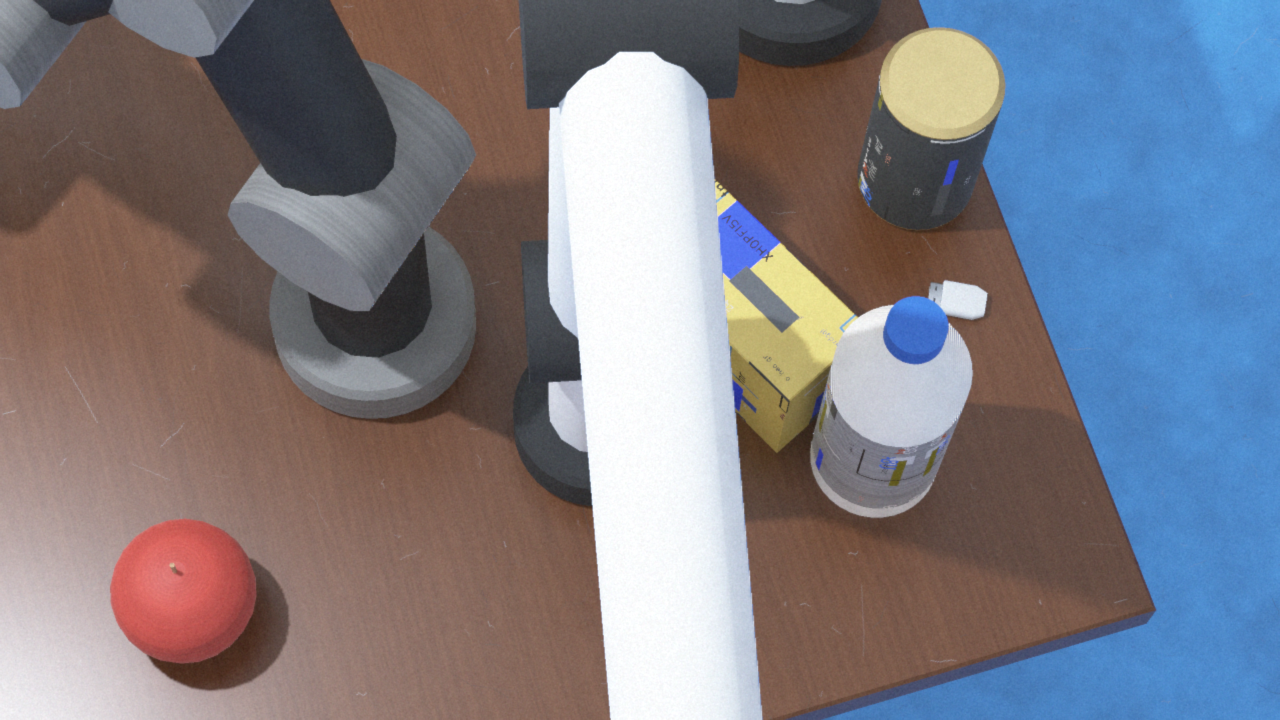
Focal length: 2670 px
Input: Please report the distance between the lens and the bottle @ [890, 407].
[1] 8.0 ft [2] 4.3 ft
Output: 2
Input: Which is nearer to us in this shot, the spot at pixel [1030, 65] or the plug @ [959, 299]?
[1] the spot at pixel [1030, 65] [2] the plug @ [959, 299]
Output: 2
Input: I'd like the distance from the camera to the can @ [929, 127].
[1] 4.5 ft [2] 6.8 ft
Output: 1
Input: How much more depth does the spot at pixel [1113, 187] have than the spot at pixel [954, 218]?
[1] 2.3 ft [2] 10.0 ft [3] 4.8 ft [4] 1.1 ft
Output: 1
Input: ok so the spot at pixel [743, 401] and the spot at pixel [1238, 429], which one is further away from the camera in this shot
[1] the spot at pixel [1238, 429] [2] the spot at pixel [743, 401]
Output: 1
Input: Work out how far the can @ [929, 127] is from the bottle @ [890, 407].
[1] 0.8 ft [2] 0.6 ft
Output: 2
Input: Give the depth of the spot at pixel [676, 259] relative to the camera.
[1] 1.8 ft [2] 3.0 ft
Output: 2
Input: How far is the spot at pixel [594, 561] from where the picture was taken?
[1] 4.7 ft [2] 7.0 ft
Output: 1
